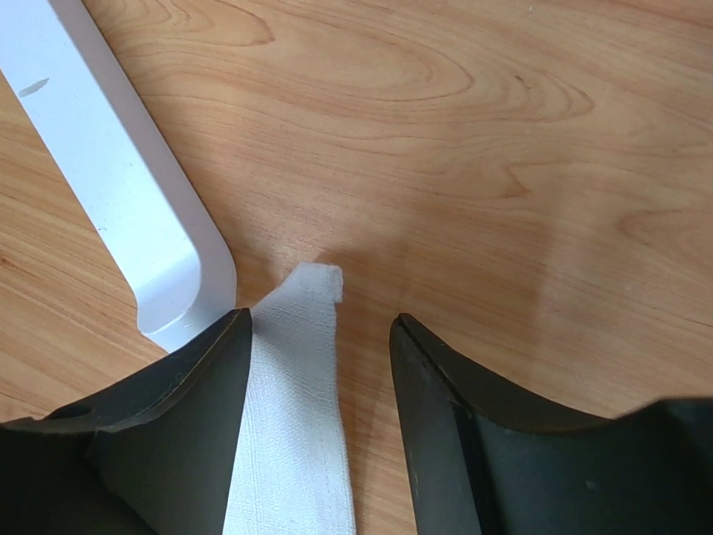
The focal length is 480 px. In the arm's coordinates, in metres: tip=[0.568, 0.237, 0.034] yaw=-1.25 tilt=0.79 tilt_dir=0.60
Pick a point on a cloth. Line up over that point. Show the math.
Cloth: pixel (290, 489)
Spot straight below the gripper: (323, 318)
Error right in the picture ≈ -0.016 m
Error up in the picture ≈ -0.067 m
Picture right, in the arm's axes = (cos(yaw), sin(yaw)) = (cos(-1.25), sin(-1.25)) = (0.315, -0.949)
Picture up, in the arm's axes = (-sin(yaw), cos(yaw)) = (0.949, 0.315)
Move = error right × picture right + error up × picture up = -0.016 × (0.315, -0.949) + (-0.067) × (0.949, 0.315) = (-0.069, -0.006) m
New position = tip + move = (0.568, 0.237) + (-0.069, -0.006) = (0.499, 0.231) m
Length of the move = √((-0.069)² + (-0.006)²) = 0.069 m
Lined up to begin with (within 0.02 m)? 0.069 ≥ 0.02, so no
